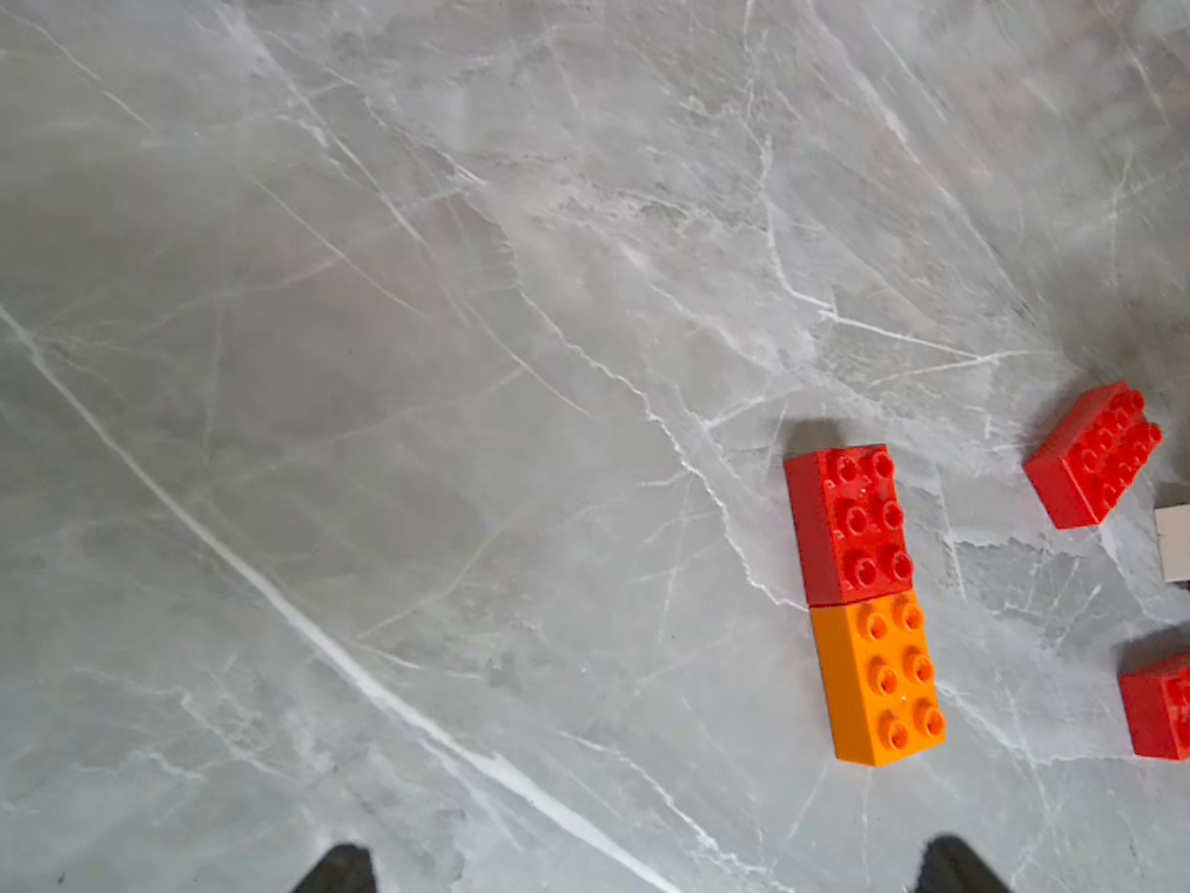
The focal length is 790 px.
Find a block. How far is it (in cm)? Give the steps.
Position in the image: (880, 683)
Opposite edges: (825, 690), (935, 670)
Span in pixels = sqrt((935 - 825)**2 + (690 - 670)**2) = 112 px
Real span ~ 3.8 cm
Distance = focal length * real span / span in pixels = 790 * 3.8 / 112 = 26.8 cm
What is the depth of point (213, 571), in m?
0.193
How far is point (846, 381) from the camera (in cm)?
30.3
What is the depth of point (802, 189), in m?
0.312
